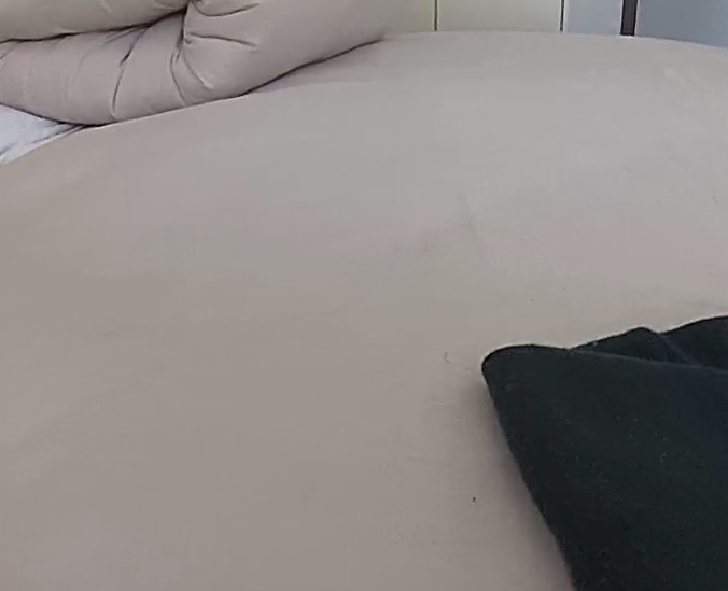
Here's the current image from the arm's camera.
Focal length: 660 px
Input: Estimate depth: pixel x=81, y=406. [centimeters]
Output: approx. 26.6 cm
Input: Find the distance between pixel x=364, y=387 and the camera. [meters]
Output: approx. 0.246 m
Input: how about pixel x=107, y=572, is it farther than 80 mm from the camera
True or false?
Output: true
